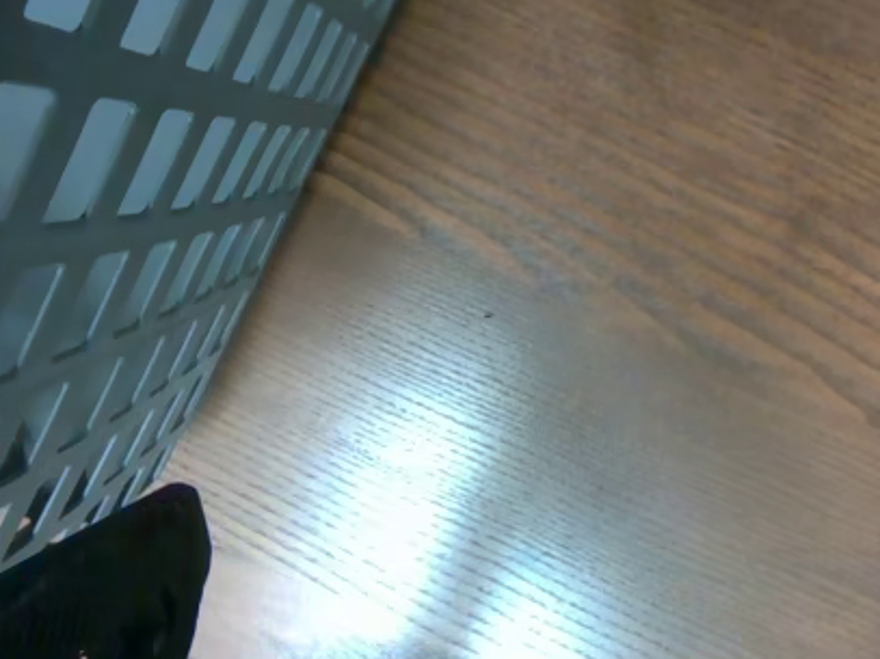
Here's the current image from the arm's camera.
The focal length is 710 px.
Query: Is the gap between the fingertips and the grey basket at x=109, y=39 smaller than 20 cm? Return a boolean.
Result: True
